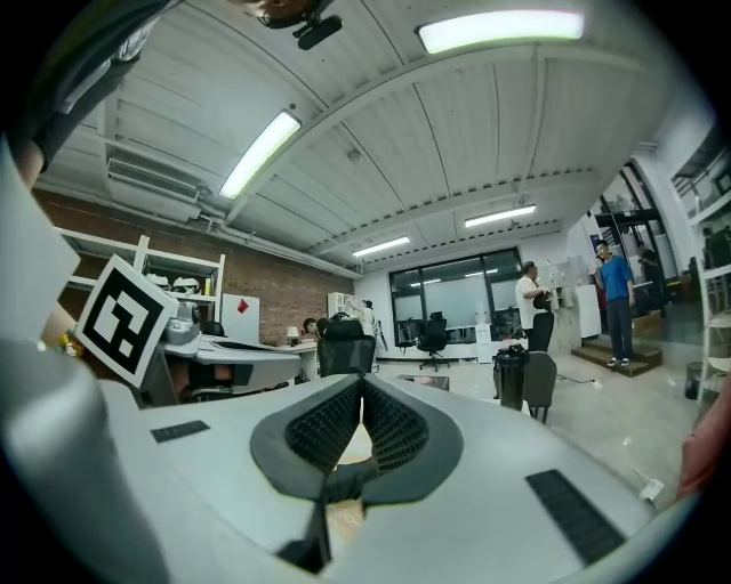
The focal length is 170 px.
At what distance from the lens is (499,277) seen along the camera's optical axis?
11.963 feet

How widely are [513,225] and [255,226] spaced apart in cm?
496.4

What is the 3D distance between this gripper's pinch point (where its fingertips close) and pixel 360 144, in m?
2.210

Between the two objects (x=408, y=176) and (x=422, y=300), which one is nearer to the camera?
(x=408, y=176)

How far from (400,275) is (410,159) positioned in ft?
11.654

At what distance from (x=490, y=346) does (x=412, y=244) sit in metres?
2.991

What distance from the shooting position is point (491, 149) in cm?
145.4

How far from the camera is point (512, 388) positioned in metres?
0.368

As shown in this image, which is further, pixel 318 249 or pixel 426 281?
pixel 426 281

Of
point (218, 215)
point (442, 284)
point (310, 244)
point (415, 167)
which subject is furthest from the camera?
point (442, 284)

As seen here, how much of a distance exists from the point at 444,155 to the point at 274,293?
3623 mm

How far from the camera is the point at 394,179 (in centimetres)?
211.1

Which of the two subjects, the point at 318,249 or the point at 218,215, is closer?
the point at 218,215

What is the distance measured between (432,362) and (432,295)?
1.747 metres

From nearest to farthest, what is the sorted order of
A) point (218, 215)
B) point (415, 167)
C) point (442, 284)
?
point (415, 167)
point (218, 215)
point (442, 284)

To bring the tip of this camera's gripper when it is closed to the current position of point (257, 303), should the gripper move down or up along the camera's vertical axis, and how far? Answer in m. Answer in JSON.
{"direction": "down", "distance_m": 0.160}

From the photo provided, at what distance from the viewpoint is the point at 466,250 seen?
4007 mm

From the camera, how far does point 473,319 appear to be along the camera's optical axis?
385.2 centimetres

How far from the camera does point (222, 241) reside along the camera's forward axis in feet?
8.117

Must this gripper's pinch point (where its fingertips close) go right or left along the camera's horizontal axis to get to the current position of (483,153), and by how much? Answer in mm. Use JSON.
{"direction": "right", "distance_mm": 1492}

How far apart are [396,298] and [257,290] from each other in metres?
3.656

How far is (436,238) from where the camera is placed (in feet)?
12.658

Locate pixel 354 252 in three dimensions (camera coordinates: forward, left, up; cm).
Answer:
(362.8, 19.1, 79.3)

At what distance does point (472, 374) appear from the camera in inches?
105.34

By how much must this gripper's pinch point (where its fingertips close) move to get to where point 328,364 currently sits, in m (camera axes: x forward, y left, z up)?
(1.326, 0.304, -0.610)

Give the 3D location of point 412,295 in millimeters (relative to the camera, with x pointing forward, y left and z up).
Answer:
(4802, -1409, -184)

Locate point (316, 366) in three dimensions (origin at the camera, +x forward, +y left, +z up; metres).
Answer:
(3.109, 0.902, -1.499)
